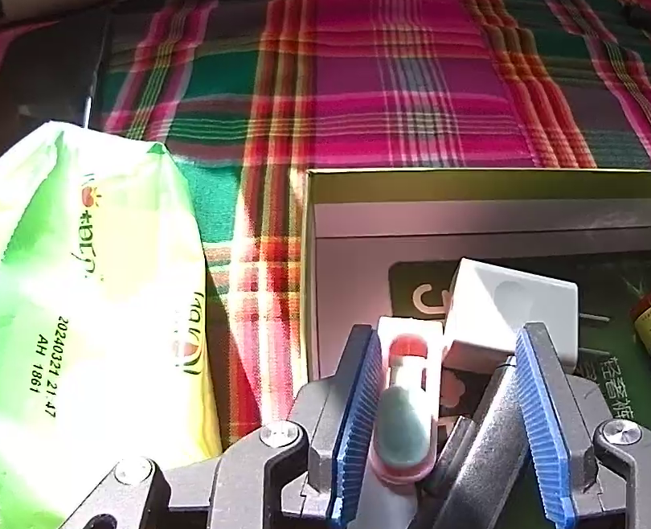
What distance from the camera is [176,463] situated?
10.4cm

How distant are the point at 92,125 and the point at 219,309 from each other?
120mm

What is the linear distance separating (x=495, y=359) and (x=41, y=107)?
23.7 centimetres

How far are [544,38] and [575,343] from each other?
0.21 metres

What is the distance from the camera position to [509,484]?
0.11 meters

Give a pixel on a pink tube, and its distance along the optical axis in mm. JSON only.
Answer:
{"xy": [403, 420], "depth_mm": 122}

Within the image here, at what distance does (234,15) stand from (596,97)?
216 mm

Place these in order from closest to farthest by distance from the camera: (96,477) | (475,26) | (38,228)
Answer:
(96,477)
(38,228)
(475,26)

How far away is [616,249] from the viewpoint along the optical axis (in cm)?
17.3

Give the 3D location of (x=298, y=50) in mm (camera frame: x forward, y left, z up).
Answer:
(246, 18, 112)

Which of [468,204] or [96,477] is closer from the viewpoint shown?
[96,477]

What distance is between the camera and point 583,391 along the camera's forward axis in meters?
0.09

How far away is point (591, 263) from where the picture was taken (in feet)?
0.56

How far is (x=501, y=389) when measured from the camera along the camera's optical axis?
122mm

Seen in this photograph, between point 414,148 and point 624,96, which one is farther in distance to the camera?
point 624,96

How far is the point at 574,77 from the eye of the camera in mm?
242

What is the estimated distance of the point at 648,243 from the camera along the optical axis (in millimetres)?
173

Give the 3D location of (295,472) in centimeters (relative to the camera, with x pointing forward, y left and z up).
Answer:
(8.3, 0.7, -3.7)
